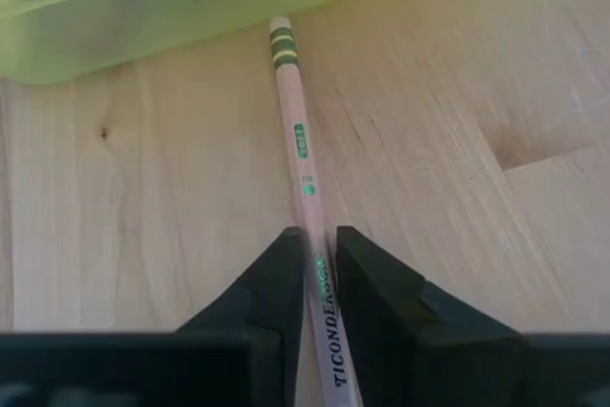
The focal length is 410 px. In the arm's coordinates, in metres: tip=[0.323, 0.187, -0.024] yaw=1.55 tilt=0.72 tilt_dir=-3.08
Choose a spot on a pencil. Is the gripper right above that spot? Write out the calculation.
Pencil: pixel (325, 312)
Spot straight below the gripper: (324, 249)
Gap right in the picture ≈ 0.000 m
Gap up in the picture ≈ -0.016 m
Picture right, in the arm's axes = (cos(yaw), sin(yaw)) = (cos(1.55), sin(1.55)) = (0.021, 1.000)
Picture up, in the arm's axes = (-sin(yaw), cos(yaw)) = (-1.000, 0.021)
Move = gap right × picture right + gap up × picture up = 0.000 × (0.021, 1.000) + (-0.016) × (-1.000, 0.021) = (0.016, 0.000) m
New position = tip + move = (0.323, 0.187) + (0.016, 0.000) = (0.339, 0.187) m
Distance to move = √(0.016² + 0.000²) = 0.016 m
Lined up (within 0.02 m)? 0.016 < 0.02, so yes
